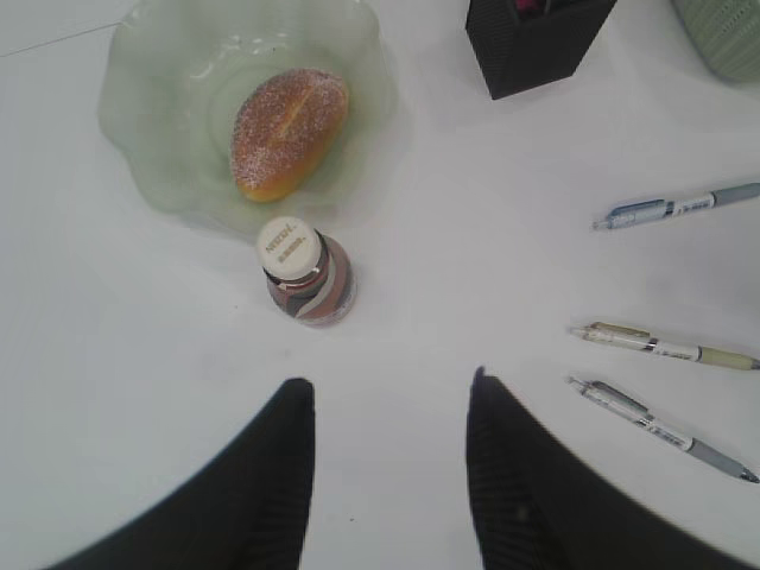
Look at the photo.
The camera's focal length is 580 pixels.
If the image's left-right axis were kept as is, which side of the bread at (289, 124) would the blue-grey pen at (653, 210) be on: right or left?
A: left
B: right
Answer: B
With x increasing toward the image's left edge, which of the blue-grey pen at (653, 210) or the bread at (289, 124) has the larger x?
A: the bread
B: the blue-grey pen
Answer: A
